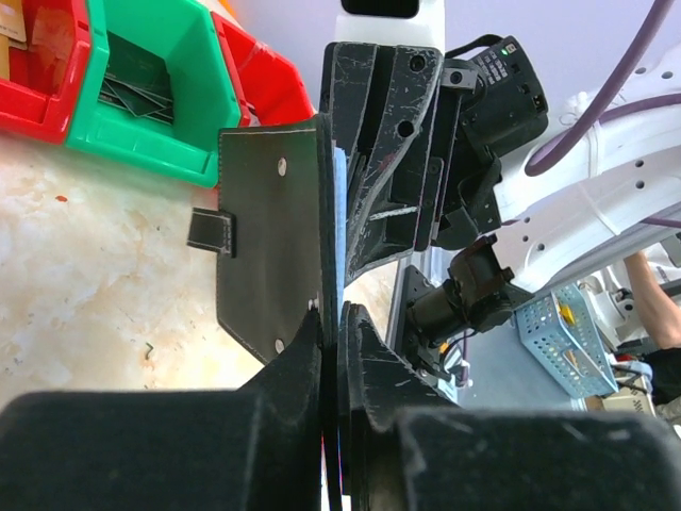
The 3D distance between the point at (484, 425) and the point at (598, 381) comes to 101.4 centimeters.
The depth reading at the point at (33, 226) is 28.8 centimeters.
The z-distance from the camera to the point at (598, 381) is 88.9 centimeters.
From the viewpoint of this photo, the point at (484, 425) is 3.3 centimeters away.
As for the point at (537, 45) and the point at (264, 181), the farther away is the point at (537, 45).
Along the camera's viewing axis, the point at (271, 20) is 71.1 centimeters out.
